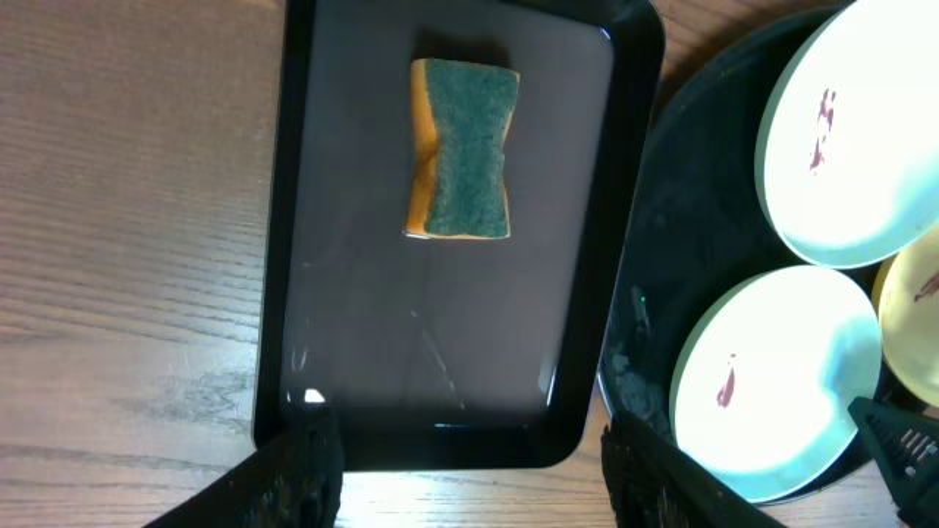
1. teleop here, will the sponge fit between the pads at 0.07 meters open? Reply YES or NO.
YES
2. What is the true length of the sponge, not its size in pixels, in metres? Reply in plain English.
The estimate for the length of the sponge is 0.090 meters.
